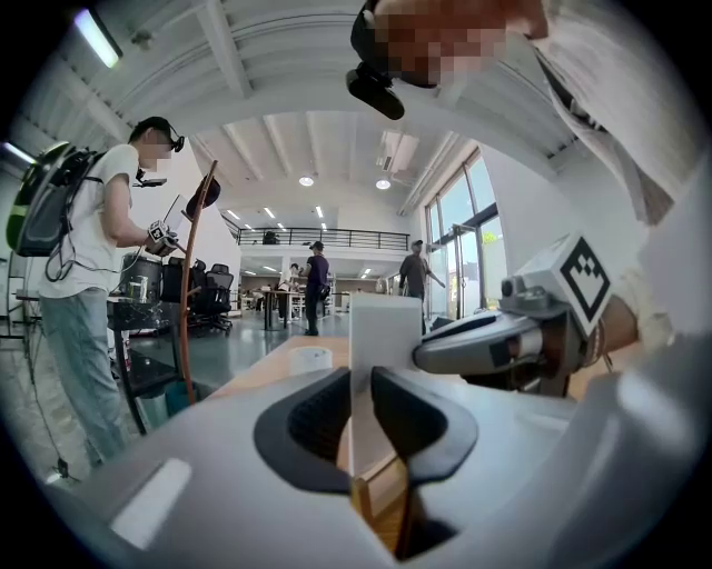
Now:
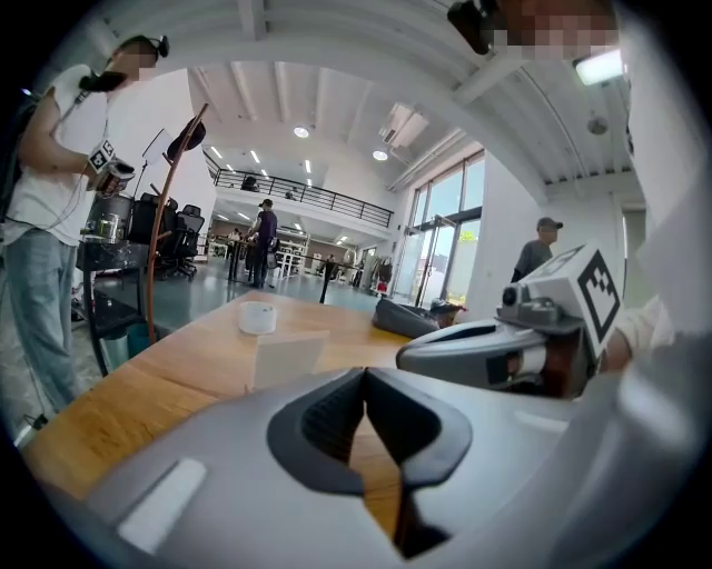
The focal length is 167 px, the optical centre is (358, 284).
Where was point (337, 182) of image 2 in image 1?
[350, 220]
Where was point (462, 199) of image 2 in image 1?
[473, 202]
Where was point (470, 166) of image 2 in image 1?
[470, 168]
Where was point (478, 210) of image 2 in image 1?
[493, 207]
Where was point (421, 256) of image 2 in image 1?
[449, 269]
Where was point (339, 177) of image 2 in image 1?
[351, 214]
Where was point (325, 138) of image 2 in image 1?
[329, 181]
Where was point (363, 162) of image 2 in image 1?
[369, 195]
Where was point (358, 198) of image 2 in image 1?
[373, 229]
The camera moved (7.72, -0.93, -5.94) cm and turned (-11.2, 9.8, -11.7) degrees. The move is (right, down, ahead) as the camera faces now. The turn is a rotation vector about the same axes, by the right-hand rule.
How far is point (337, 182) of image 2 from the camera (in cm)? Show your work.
Same point in image 1: (350, 220)
Lens distortion: too large to triangulate
Depth ≈ 546.3 cm
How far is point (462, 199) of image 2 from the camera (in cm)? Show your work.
Same point in image 1: (473, 202)
Lens distortion: too large to triangulate
Depth ≈ 350.3 cm
